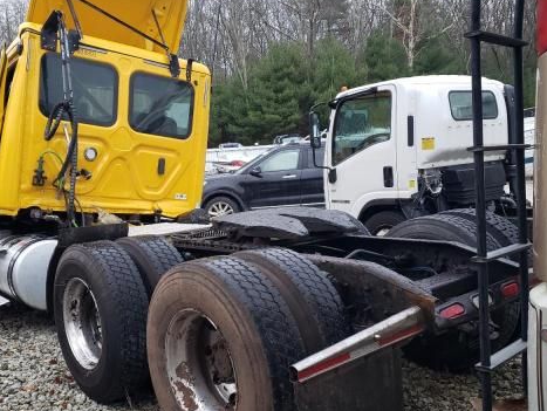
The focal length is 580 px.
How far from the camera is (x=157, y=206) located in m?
5.83

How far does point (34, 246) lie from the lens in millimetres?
4935

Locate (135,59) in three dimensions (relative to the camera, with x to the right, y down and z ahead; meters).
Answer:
(-1.30, -1.38, 5.46)

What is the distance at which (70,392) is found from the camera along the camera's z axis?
3649 millimetres

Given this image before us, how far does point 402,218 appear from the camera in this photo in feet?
22.2

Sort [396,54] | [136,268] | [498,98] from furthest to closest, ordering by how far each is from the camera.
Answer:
1. [396,54]
2. [498,98]
3. [136,268]

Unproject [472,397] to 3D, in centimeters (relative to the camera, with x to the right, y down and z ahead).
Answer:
(118, 113, 339)

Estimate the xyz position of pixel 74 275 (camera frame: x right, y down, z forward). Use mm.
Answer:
(-1264, 446, 3622)

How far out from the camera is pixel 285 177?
40.2ft

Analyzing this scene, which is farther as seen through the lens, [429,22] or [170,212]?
[429,22]

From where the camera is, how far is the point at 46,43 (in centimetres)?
494

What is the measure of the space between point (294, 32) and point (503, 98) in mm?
43873

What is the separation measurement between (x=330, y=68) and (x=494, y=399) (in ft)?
99.6

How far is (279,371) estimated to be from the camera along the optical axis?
7.30 feet

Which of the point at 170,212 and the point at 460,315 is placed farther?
the point at 170,212

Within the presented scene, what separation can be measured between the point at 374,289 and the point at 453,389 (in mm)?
1447

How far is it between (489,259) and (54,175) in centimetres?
420

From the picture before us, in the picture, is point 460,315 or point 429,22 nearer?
point 460,315

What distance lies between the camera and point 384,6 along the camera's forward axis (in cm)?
4171

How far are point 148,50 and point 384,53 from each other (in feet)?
93.4

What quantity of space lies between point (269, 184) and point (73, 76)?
7.40 metres

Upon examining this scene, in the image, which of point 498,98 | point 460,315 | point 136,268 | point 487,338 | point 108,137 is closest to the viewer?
point 487,338

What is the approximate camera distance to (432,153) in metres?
6.49
